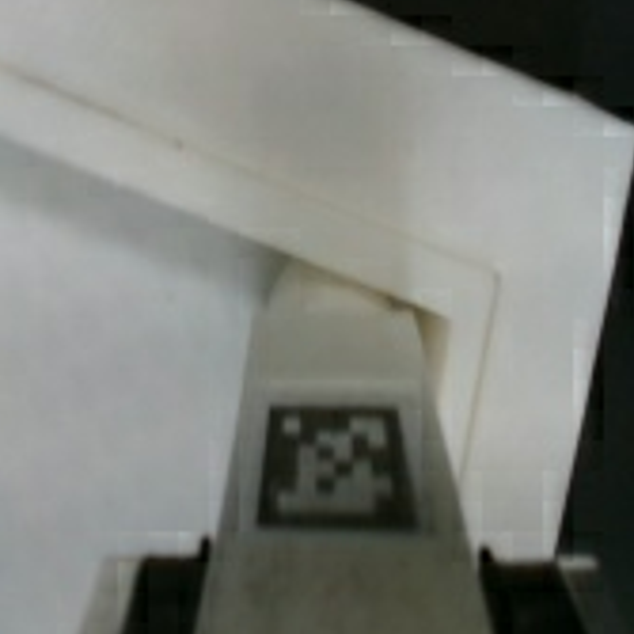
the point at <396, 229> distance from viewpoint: 11.0cm
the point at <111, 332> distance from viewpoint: 14.3cm
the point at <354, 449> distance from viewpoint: 7.6cm
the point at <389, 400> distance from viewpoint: 8.4cm
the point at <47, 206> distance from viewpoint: 13.8cm
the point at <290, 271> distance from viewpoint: 11.8cm
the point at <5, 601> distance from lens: 15.6cm
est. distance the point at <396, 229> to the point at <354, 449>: 4.0cm
